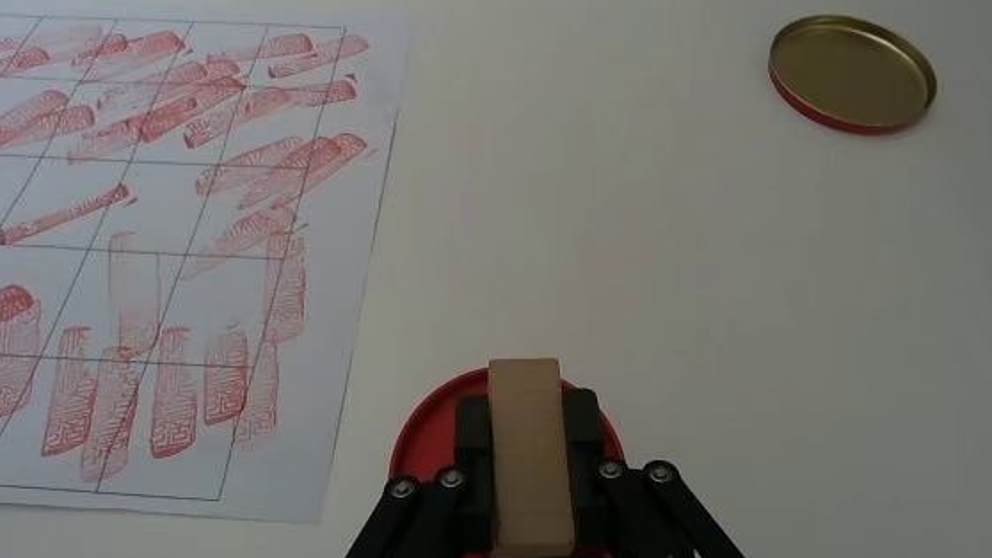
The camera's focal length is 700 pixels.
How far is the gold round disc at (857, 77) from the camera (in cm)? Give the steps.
Physical span ≈ 7.2 cm
Opposite edges: (770, 48), (932, 102)
Span in the image = sqrt((932 - 770)^2 + (102 - 48)^2) = 171 px
Distance = focal length * physical span / span in the image = 700 * 7.2 / 171 = 29.5 cm
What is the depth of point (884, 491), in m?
0.207
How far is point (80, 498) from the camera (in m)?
0.197
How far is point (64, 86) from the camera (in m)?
0.282
